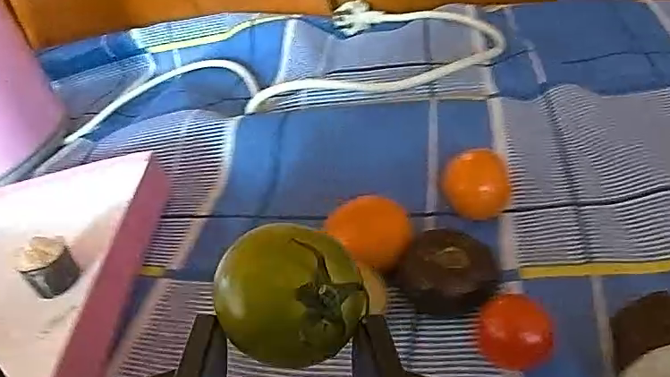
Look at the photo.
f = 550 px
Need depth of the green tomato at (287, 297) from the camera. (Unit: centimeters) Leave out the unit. 11.0
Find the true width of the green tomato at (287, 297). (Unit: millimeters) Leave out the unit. 32
